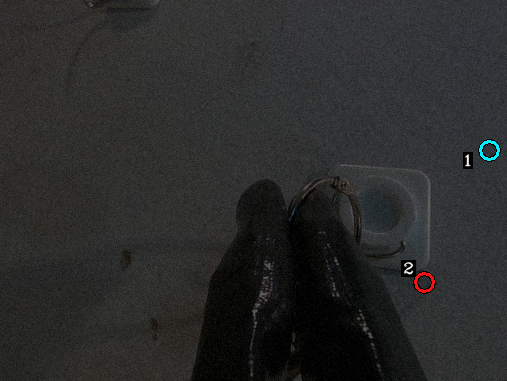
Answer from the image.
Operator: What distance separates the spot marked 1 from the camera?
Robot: roughly 13.4 centimeters
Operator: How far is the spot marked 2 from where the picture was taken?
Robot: roughly 12.3 centimeters
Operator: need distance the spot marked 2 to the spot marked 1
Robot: roughly 6.3 centimeters
